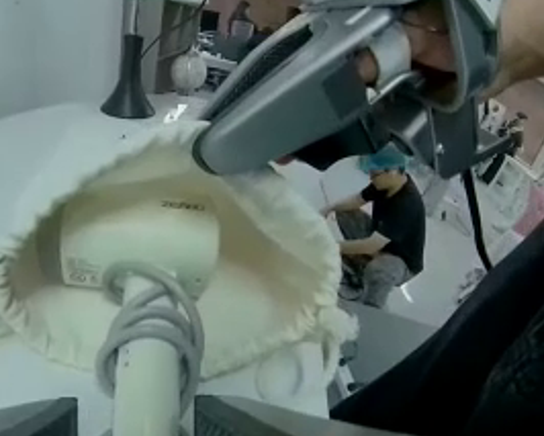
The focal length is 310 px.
the surface at (82, 107) further than 0.9 meters from cam
a) No
b) Yes
a) No
Please tell me the depth of the cream hair dryer at (142, 240) as seen from the camera.
a) 0.16 meters
b) 0.36 meters
a) 0.16 meters
the depth at the surface at (295, 123)?
a) 0.20 meters
b) 0.14 meters
b) 0.14 meters
Which has the larger depth value, the surface at (248, 387) or the surface at (160, 422)?
a) the surface at (248, 387)
b) the surface at (160, 422)
a) the surface at (248, 387)
Pick the nearer of the surface at (84, 119) and the surface at (123, 162).
a) the surface at (84, 119)
b) the surface at (123, 162)
b) the surface at (123, 162)
Tell me the distance from the camera to the surface at (301, 256).
a) 0.41 meters
b) 0.28 meters
c) 0.19 meters
c) 0.19 meters
